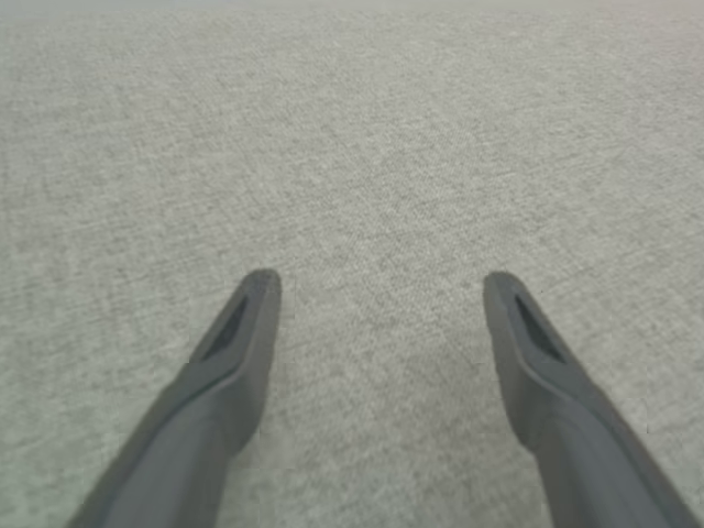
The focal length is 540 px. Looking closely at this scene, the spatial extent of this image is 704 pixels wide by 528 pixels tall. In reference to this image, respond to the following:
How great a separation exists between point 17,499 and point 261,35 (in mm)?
171

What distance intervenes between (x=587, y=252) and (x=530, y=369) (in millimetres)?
68

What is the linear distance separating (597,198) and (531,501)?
92 mm

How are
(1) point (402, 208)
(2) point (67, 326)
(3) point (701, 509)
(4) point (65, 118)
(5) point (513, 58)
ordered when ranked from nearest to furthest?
(3) point (701, 509) → (2) point (67, 326) → (1) point (402, 208) → (4) point (65, 118) → (5) point (513, 58)

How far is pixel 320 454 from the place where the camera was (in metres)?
0.096

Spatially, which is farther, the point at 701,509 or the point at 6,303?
the point at 6,303

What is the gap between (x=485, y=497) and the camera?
0.302 feet

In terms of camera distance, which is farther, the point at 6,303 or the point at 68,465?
the point at 6,303

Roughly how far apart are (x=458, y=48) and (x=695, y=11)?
0.169 meters

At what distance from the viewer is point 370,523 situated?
0.089 meters

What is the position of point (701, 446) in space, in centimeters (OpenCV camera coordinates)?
(6.8, 3.6, 10.0)

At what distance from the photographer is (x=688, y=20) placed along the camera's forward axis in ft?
0.855

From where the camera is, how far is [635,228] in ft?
0.462

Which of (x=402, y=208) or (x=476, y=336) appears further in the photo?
(x=402, y=208)

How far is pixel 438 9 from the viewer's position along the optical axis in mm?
237

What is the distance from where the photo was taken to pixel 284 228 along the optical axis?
0.440 feet

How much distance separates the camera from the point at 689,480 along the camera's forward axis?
9.5 centimetres

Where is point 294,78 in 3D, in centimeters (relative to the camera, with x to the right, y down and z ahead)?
(-1.9, -6.3, 18.5)

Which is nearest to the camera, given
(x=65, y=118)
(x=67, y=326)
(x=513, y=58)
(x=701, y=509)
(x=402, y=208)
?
(x=701, y=509)

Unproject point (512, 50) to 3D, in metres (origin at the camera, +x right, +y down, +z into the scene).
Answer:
(0.065, -0.087, 0.212)

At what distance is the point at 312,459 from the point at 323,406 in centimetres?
1.0

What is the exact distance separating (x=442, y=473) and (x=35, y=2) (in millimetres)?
578

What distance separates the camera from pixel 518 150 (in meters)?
0.163
